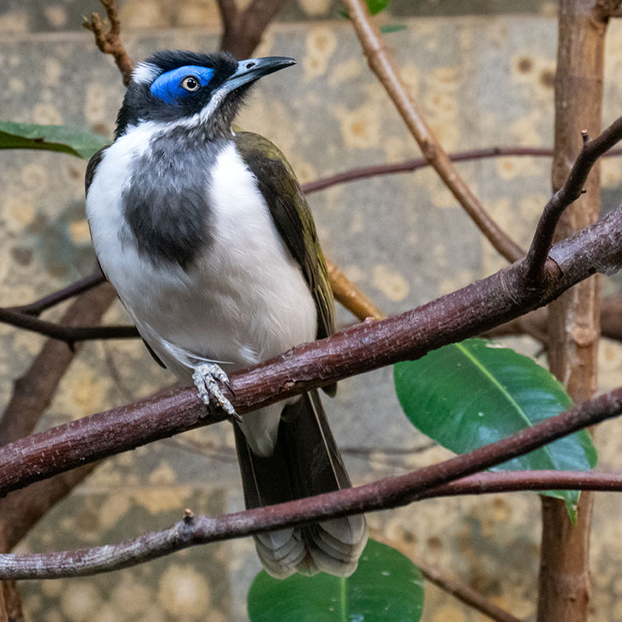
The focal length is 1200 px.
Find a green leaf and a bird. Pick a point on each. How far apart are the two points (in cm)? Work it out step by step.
Green leaf: pixel (490, 404), depth ≈ 57.1 cm
Bird: pixel (225, 277), depth ≈ 56.4 cm
Difference across the image ≈ 13.9 cm
Depth difference = 57.1 − 56.4 = 0.7 cm
Straight-line distance = √(difference across the image² + depth difference²) = √(13.9² + 0.7²) = 13.9 cm
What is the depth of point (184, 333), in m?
0.596
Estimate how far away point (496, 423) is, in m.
0.562
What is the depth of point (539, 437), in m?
0.384
